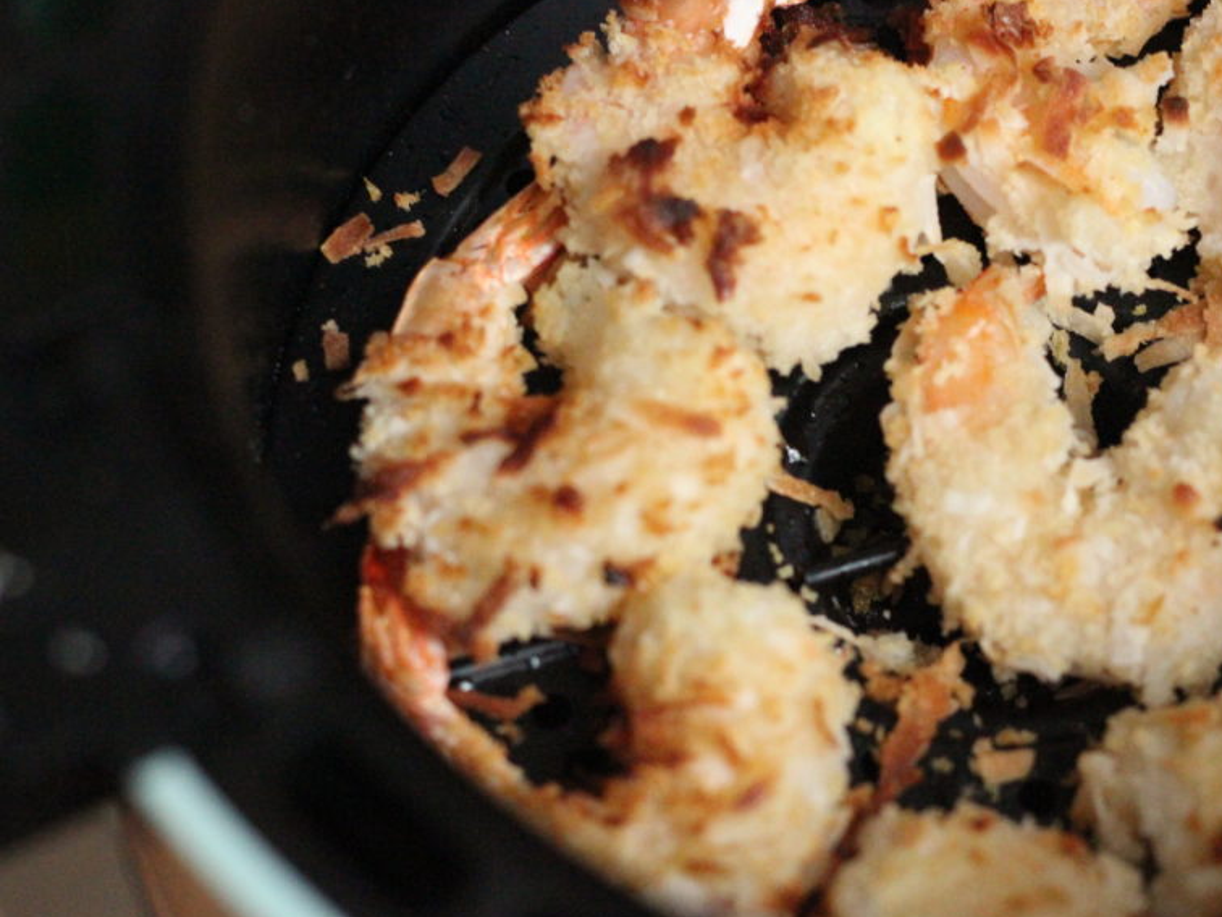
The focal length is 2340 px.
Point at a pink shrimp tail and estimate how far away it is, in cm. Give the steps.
Pixel: (401, 644)
Edge pixels: (362, 550), (434, 730)
Span in pixels = sqrt((434 - 362)^2 + (730 - 550)^2) = 194 px
Actual span ≈ 2.4 cm
Depth = focal length * actual span / span in pixels = 2340 * 2.4 / 194 = 28.9 cm
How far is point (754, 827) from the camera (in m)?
0.278
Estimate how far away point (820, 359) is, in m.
0.326
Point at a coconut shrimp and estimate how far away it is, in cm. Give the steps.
Pixel: (674, 746)
Edge pixels: (366, 642), (847, 806)
Span in pixels = sqrt((847 - 366)^2 + (806 - 642)^2) = 508 px
Actual span ≈ 6.2 cm
Depth = focal length * actual span / span in pixels = 2340 * 6.2 / 508 = 28.6 cm
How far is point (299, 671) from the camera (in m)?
0.249
